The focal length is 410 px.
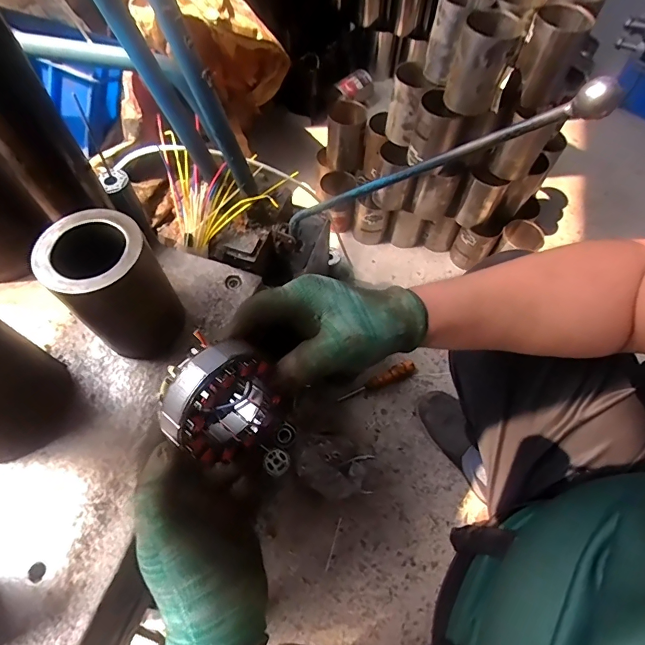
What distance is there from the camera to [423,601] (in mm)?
717

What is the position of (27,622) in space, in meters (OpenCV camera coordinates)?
(-0.240, 0.244, 0.343)

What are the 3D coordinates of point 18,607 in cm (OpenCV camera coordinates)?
(-25.0, 23.4, 34.6)

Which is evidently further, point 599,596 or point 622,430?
point 622,430

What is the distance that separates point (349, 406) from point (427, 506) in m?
0.24

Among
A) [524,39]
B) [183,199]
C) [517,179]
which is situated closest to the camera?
[183,199]

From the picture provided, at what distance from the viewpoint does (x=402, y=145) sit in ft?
2.89

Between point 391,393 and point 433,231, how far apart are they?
1.382 ft

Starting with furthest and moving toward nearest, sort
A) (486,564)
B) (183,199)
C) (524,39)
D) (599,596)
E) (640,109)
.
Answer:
1. (640,109)
2. (524,39)
3. (183,199)
4. (486,564)
5. (599,596)

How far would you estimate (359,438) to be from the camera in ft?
2.76

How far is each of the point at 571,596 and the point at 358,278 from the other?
0.82m

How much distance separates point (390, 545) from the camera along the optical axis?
0.76 m

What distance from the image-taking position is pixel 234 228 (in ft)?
2.08

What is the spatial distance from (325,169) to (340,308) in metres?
0.84

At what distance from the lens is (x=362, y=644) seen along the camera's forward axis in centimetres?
68.6

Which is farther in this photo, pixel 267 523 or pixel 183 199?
pixel 267 523

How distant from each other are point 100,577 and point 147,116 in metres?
0.59

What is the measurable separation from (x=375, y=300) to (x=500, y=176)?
0.68 meters

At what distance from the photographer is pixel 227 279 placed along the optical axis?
502 millimetres

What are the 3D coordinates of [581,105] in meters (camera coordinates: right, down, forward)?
(0.194, -0.163, 0.305)

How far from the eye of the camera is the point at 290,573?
733 mm

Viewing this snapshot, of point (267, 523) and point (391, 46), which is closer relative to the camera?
point (267, 523)

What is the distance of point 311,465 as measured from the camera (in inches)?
31.09
